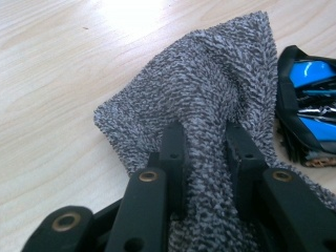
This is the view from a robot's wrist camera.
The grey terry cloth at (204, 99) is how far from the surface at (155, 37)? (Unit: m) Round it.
0.12
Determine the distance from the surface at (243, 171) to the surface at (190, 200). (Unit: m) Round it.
0.02
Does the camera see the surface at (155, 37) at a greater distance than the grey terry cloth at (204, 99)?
yes
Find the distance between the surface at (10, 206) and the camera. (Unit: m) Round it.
0.14
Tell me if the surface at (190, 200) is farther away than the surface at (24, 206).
no
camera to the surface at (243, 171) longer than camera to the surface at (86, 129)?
no
